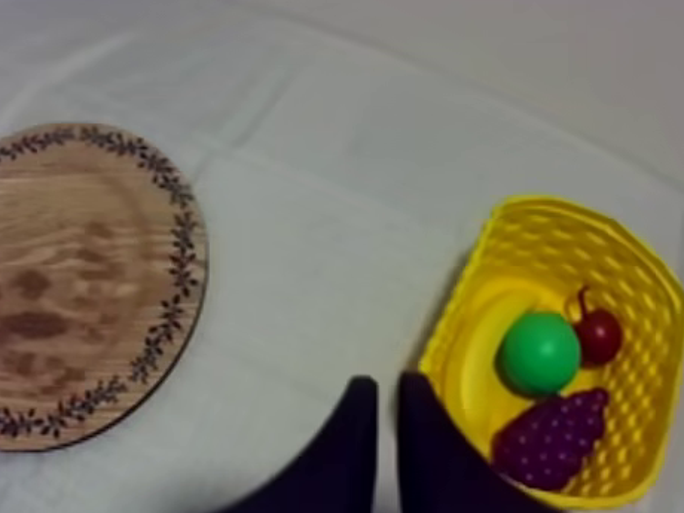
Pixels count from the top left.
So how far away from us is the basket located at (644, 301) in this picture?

420 mm

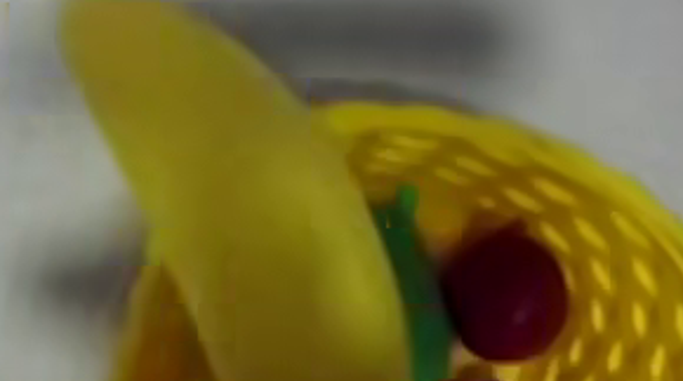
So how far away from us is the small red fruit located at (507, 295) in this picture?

314 mm

